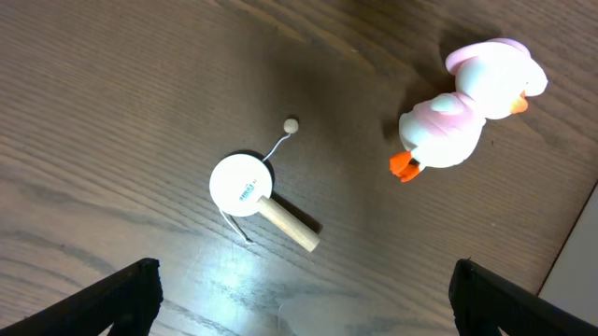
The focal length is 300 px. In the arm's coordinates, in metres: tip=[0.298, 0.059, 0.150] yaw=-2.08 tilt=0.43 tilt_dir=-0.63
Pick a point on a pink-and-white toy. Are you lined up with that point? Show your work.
Pink-and-white toy: pixel (492, 66)
Where the gripper would land: (289, 202)
Offset right in the picture ≈ 0.137 m
Offset up in the picture ≈ 0.101 m
Picture right, in the arm's axes = (cos(yaw), sin(yaw)) = (cos(-2.08), sin(-2.08)) = (-0.487, -0.873)
Picture up, in the arm's axes = (-sin(yaw), cos(yaw)) = (0.873, -0.487)
Move = offset right × picture right + offset up × picture up = 0.137 × (-0.487, -0.873) + 0.101 × (0.873, -0.487) = (0.021, -0.169) m
Goal = tip + move = (0.298, 0.059) + (0.021, -0.169) = (0.319, -0.110) m
Length of the move = √(0.021² + (-0.169)²) = 0.170 m
Lined up (within 0.02 m)? 0.170 ≥ 0.02, so no
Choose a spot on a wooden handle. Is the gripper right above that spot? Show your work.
Wooden handle: pixel (275, 213)
Where the gripper would land: (289, 202)
Offset right in the picture ≈ -0.012 m
Offset up in the picture ≈ -0.007 m
Picture right, in the arm's axes = (cos(yaw), sin(yaw)) = (cos(-2.08), sin(-2.08)) = (-0.487, -0.873)
Picture up, in the arm's axes = (-sin(yaw), cos(yaw)) = (0.873, -0.487)
Move = offset right × picture right + offset up × picture up = -0.012 × (-0.487, -0.873) + (-0.007) × (0.873, -0.487) = (0.000, 0.014) m
Goal = tip + move = (0.298, 0.059) + (0.000, 0.014) = (0.298, 0.073) m
Length of the move = √(0.000² + 0.014²) = 0.014 m
Lined up (within 0.02 m)? 0.014 < 0.02, so yes
